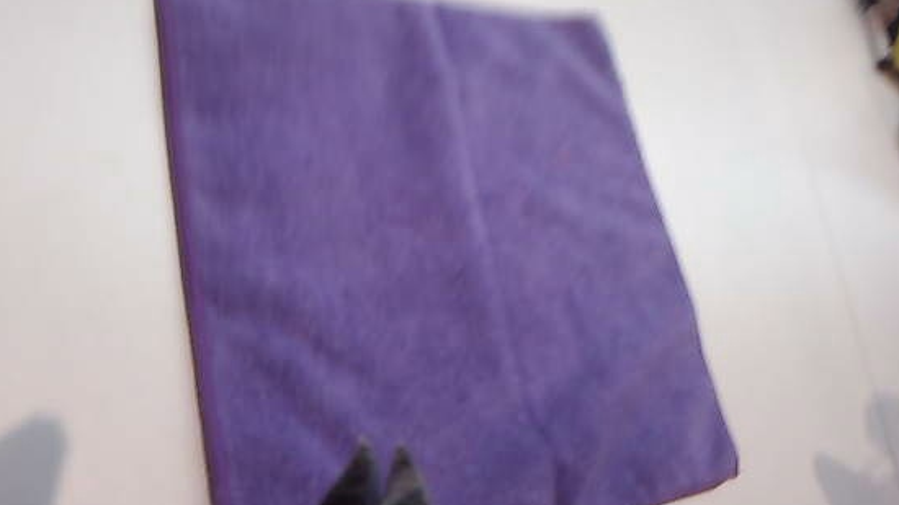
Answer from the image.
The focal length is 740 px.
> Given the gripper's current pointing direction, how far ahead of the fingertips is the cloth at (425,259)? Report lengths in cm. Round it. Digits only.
22
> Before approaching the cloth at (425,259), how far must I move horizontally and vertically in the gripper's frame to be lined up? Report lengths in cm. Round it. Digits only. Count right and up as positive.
(-1, -12)
